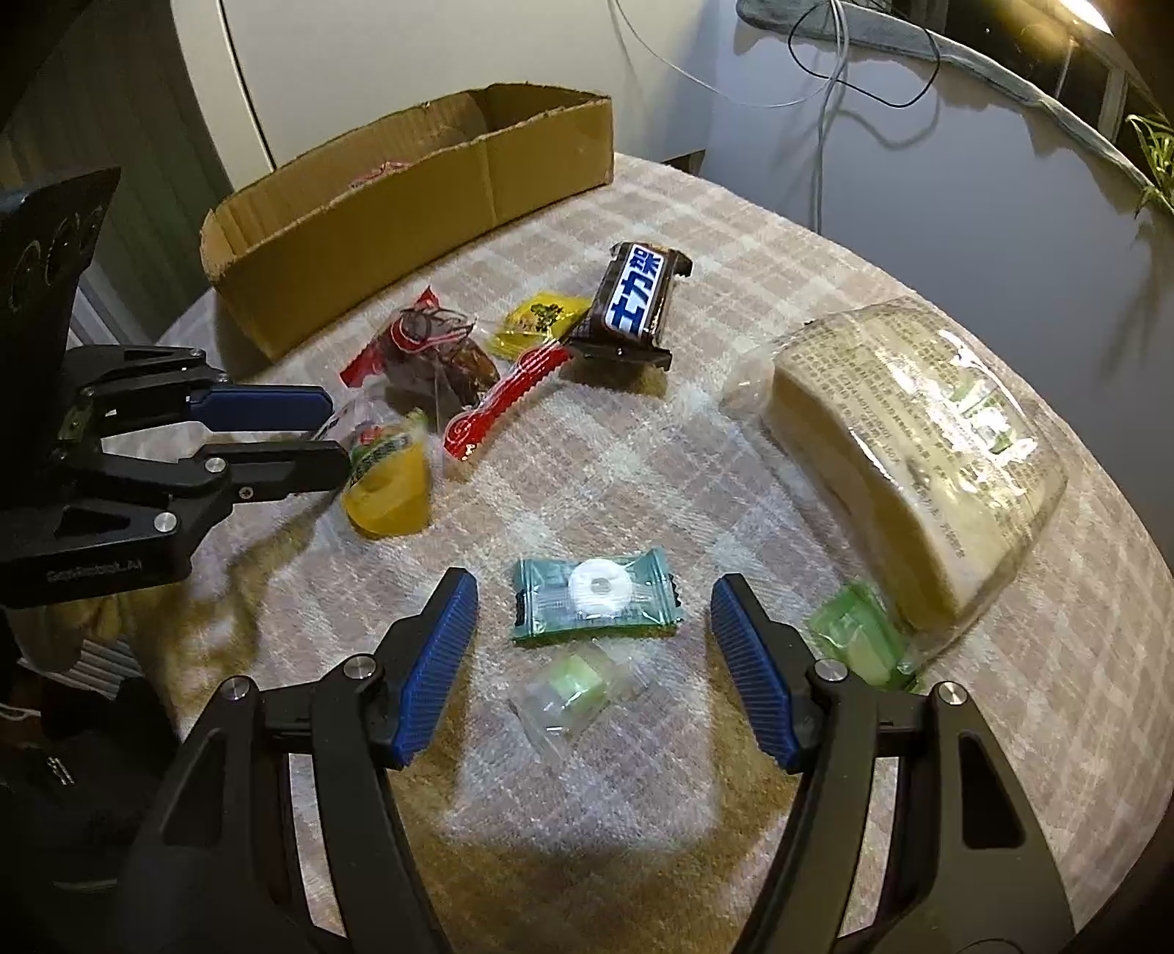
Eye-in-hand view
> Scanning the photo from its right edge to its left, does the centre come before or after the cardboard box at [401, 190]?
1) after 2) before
2) before
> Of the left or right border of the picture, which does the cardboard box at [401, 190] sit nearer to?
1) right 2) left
2) left
